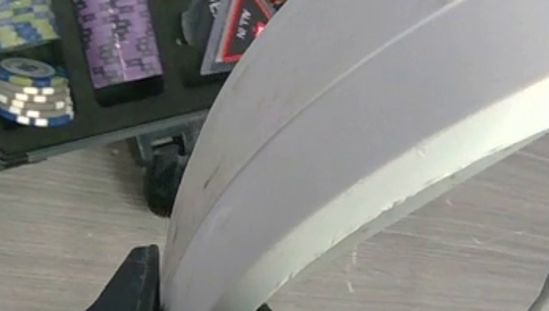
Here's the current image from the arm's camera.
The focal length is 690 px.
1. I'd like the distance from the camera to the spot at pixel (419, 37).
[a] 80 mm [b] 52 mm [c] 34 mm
a
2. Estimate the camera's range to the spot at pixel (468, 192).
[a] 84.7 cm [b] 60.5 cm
b
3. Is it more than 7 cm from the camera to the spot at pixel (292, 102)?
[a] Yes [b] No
a
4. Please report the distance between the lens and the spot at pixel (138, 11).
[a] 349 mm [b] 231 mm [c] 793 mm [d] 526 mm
a
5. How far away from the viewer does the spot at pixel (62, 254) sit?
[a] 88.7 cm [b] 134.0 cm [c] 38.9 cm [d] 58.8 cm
c
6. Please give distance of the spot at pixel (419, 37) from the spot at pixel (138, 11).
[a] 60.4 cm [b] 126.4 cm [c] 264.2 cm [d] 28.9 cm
d
